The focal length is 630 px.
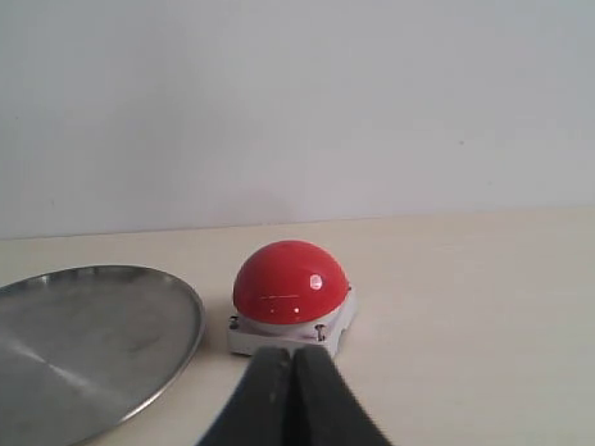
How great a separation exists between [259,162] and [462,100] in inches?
8.63

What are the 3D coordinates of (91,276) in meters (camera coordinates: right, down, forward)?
(-0.199, 0.051, 0.610)

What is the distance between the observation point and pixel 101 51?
64.5 centimetres

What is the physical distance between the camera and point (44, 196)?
2.406ft

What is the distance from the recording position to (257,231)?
2.338 ft

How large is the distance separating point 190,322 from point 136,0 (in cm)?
32.2

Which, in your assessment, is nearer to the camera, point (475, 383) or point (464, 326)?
point (475, 383)

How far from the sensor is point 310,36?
0.617m

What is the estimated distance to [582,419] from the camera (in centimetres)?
39.9

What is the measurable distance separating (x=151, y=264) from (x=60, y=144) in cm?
17.5

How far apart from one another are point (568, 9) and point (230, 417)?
1.974ft

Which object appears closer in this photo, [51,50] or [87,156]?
[51,50]

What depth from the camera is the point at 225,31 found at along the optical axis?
62.2cm

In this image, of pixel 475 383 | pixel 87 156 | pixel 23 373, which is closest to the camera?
pixel 475 383

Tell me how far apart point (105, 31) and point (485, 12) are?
369mm

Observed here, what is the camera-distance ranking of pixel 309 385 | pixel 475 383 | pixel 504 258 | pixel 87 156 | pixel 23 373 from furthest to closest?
pixel 87 156
pixel 504 258
pixel 23 373
pixel 475 383
pixel 309 385

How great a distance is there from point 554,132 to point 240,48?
32.6cm

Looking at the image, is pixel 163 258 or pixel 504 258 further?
pixel 163 258

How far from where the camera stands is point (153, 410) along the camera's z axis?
0.443m

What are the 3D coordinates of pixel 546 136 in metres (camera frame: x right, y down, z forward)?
(0.251, -0.087, 0.643)

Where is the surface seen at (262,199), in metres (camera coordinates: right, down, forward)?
(-0.040, -0.027, 0.707)

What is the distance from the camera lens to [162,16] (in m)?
0.621

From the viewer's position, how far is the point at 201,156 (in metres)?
0.689
